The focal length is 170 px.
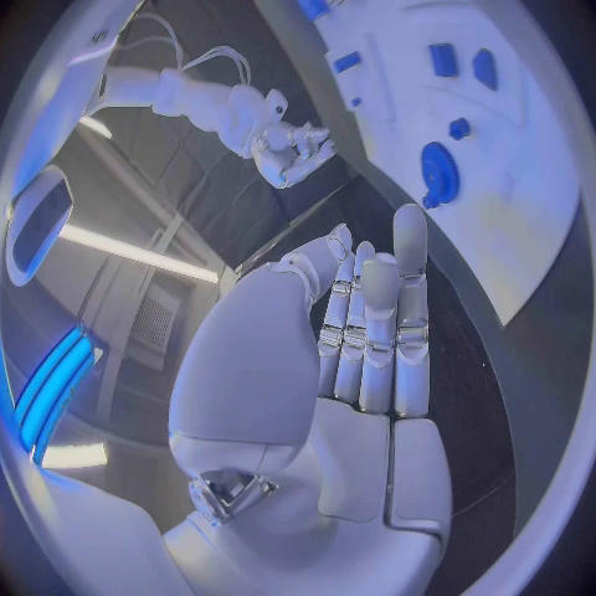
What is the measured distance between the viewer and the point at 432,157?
0.116 meters

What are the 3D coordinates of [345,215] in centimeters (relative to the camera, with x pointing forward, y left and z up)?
(102.3, -29.4, 43.9)

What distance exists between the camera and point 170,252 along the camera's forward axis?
6.744ft

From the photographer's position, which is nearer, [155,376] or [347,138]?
[347,138]

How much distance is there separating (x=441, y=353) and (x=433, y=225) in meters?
0.567

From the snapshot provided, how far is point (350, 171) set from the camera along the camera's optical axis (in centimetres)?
102.5

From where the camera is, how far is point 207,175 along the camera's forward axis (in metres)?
0.849

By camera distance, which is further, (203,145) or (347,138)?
(203,145)

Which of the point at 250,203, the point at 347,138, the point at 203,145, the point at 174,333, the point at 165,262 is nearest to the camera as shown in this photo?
the point at 347,138

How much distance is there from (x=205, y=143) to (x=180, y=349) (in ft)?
5.728

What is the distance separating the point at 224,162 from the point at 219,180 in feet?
0.332

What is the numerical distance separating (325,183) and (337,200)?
12.8 cm

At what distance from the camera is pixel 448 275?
20.9 cm

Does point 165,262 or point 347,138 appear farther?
point 165,262

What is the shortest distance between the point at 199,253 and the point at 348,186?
7.963 feet

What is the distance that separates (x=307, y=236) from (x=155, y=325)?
1827 millimetres

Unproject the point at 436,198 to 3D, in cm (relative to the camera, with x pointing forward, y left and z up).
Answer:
(14.1, -15.3, 9.2)

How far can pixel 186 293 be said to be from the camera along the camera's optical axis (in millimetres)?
2003

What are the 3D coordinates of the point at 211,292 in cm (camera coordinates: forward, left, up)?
(192.1, 109.8, 7.3)

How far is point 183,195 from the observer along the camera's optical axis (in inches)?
35.33

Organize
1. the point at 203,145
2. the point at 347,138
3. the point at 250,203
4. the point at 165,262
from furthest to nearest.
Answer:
the point at 165,262 > the point at 250,203 > the point at 203,145 > the point at 347,138

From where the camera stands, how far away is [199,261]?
241.1cm

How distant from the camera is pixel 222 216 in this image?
1.065 m
